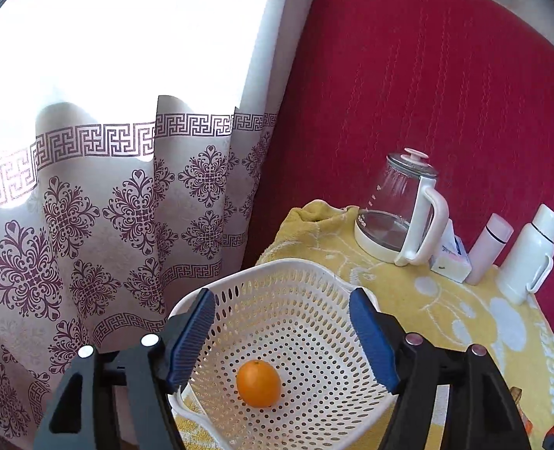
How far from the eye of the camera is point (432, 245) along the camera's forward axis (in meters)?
0.327

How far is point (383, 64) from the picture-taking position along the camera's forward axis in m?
0.675

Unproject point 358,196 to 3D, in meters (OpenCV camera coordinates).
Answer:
(0.292, -0.105, 0.824)

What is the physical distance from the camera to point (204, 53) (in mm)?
413

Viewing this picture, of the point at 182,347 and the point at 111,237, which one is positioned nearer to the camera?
the point at 182,347

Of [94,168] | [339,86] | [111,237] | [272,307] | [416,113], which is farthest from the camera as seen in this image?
[339,86]

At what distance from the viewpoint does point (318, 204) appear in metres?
0.476

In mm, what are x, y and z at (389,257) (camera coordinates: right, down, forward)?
(210, 60, 410)

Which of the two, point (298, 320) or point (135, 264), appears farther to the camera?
point (135, 264)

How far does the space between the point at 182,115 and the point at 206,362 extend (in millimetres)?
458

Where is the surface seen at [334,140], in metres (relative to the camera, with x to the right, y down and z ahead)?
(0.206, -0.306, 0.809)

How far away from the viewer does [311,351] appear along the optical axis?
0.230 meters

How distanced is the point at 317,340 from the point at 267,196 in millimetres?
768

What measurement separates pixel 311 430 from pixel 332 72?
3.212 feet

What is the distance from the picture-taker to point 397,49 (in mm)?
637

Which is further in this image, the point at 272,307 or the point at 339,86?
the point at 339,86

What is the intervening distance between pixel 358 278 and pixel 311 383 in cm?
18.7

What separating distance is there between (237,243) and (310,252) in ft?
1.567

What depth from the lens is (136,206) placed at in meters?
0.323

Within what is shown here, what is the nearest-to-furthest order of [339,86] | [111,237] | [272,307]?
[272,307] < [111,237] < [339,86]

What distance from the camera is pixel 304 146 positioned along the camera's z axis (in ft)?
2.812

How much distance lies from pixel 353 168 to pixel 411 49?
0.558 m

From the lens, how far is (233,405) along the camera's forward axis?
0.538ft
